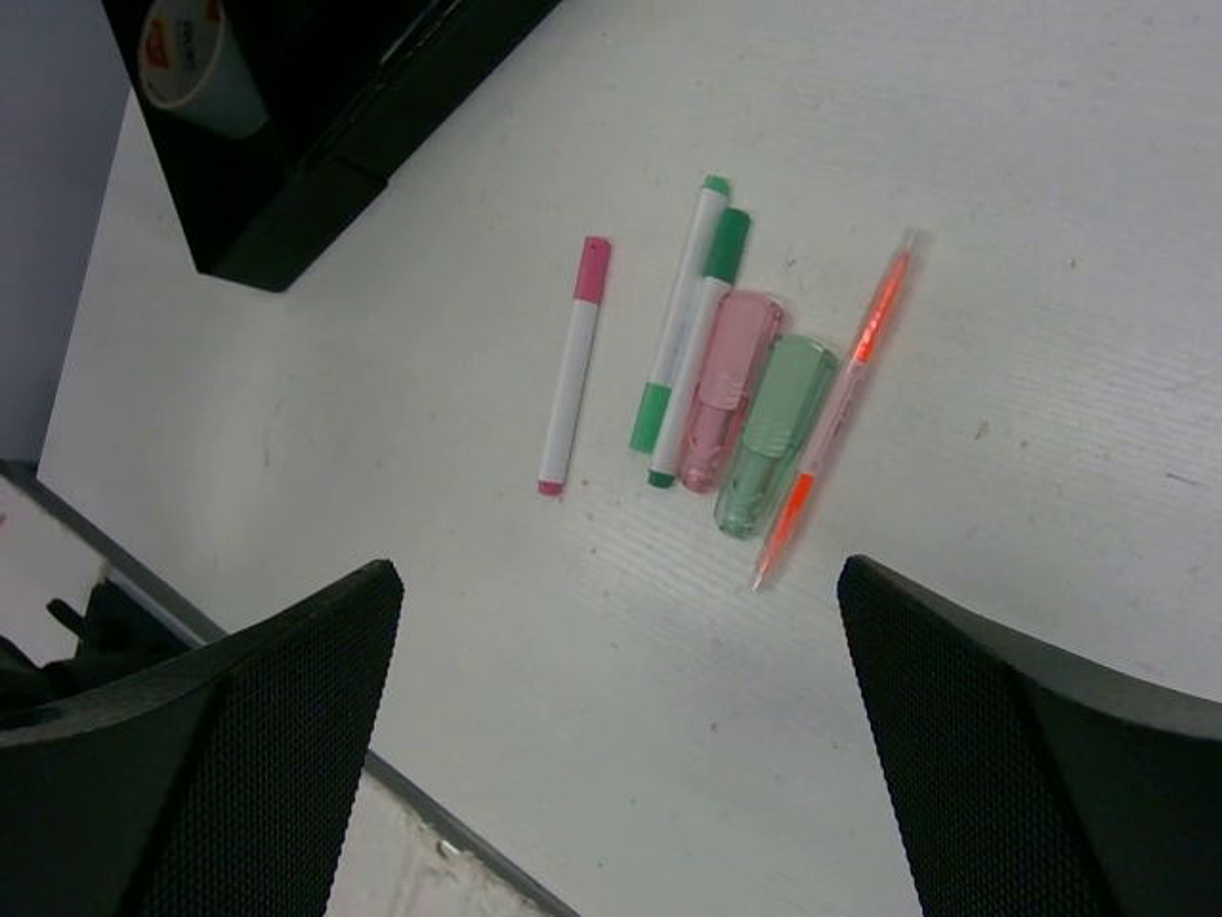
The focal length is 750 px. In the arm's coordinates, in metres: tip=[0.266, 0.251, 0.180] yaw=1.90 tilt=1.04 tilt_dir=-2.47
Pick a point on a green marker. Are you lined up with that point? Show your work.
Green marker: pixel (799, 371)
Spot straight below the gripper: (836, 541)
Gap right in the picture ~ -0.011 m
Gap up in the picture ~ 0.067 m
Picture right, in the arm's axes = (cos(yaw), sin(yaw)) = (cos(1.90), sin(1.90)) = (-0.323, 0.946)
Picture up, in the arm's axes = (-sin(yaw), cos(yaw)) = (-0.946, -0.323)
Move = gap right * picture right + gap up * picture up = -0.011 * (-0.323, 0.946) + 0.067 * (-0.946, -0.323) = (-0.060, -0.032) m
New position = tip + move = (0.266, 0.251) + (-0.060, -0.032) = (0.206, 0.219) m
Length of the move = sqrt((-0.060)**2 + (-0.032)**2) = 0.068 m
Lined up (within 0.02 m)? 0.068 >= 0.02, so no
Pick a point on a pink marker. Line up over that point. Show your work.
Pink marker: pixel (592, 276)
Spot straight below the gripper: (836, 541)
Gap right in the picture ~ -0.106 m
Gap up in the picture ~ 0.122 m
Picture right, in the arm's axes = (cos(yaw), sin(yaw)) = (cos(1.90), sin(1.90)) = (-0.323, 0.946)
Picture up, in the arm's axes = (-sin(yaw), cos(yaw)) = (-0.946, -0.323)
Move = gap right * picture right + gap up * picture up = -0.106 * (-0.323, 0.946) + 0.122 * (-0.946, -0.323) = (-0.081, -0.140) m
New position = tip + move = (0.266, 0.251) + (-0.081, -0.140) = (0.185, 0.111) m
Length of the move = sqrt((-0.081)**2 + (-0.140)**2) = 0.162 m
Lined up before the move (within 0.02 m)? 0.162 >= 0.02, so no
